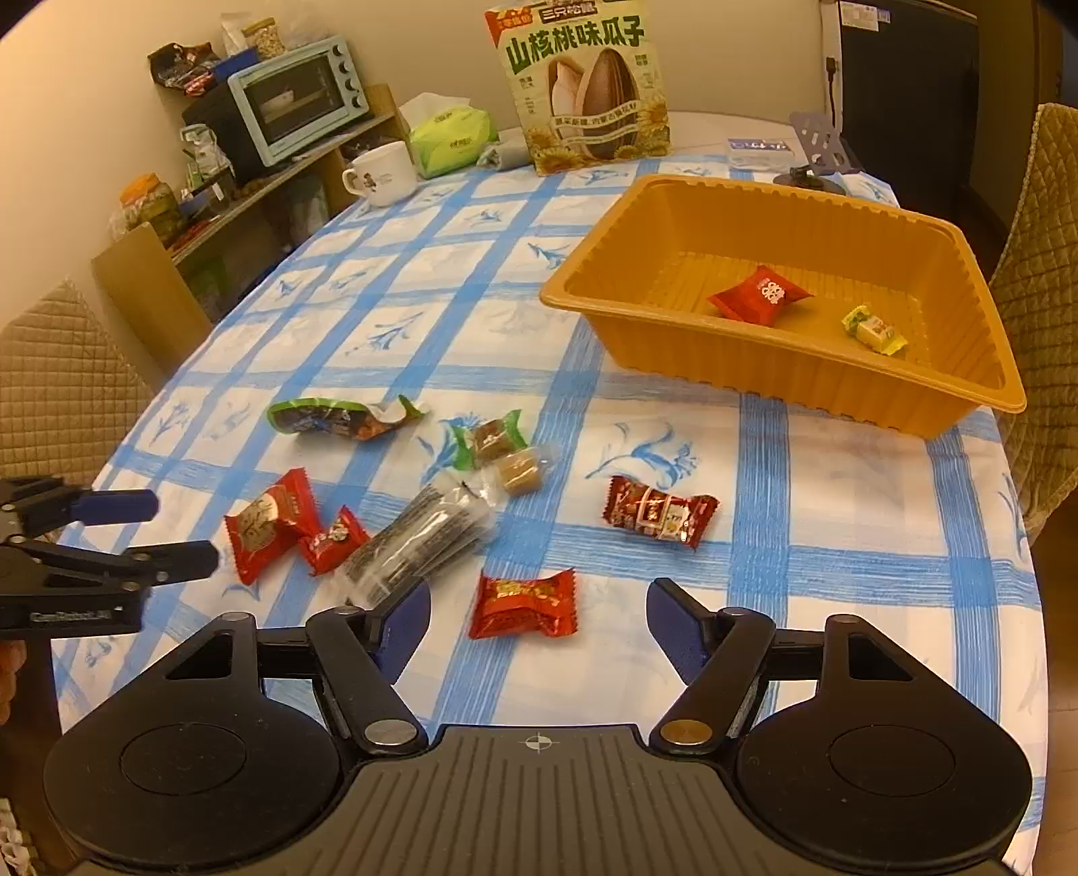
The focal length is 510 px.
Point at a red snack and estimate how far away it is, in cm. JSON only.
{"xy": [638, 506], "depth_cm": 23.3}
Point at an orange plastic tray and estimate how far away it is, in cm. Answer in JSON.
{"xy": [675, 241], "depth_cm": 38.8}
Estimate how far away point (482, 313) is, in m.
0.395
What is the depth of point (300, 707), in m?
0.196
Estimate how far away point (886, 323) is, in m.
0.278
